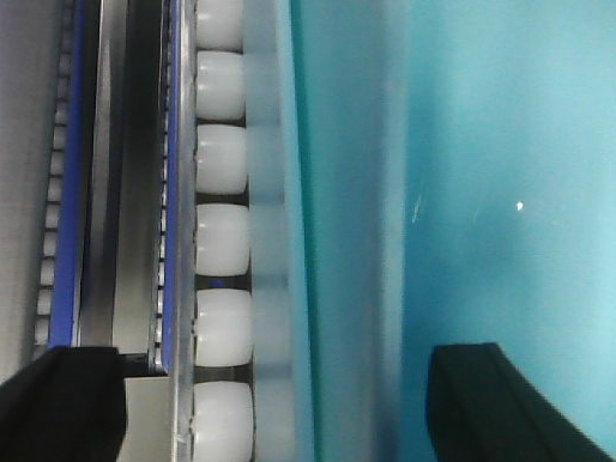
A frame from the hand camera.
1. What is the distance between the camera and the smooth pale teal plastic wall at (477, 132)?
222 mm.
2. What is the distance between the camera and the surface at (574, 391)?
223 mm.
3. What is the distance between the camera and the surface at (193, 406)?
210 mm.
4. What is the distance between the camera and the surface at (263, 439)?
190 mm.
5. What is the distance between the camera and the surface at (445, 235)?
222 mm.
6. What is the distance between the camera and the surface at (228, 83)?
229 mm.
